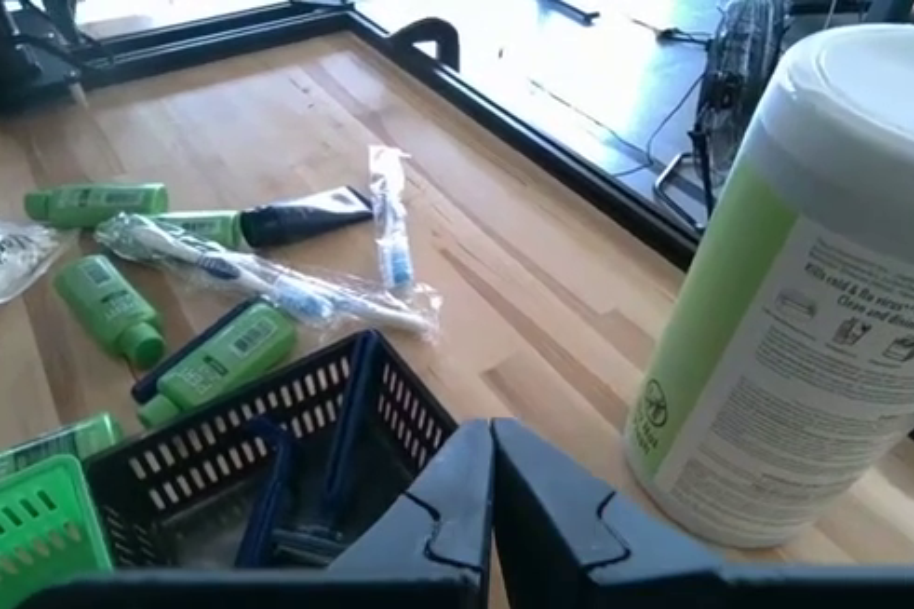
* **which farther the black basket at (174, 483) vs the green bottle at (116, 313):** green bottle
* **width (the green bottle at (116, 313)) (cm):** 4
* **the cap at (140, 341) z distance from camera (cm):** 35
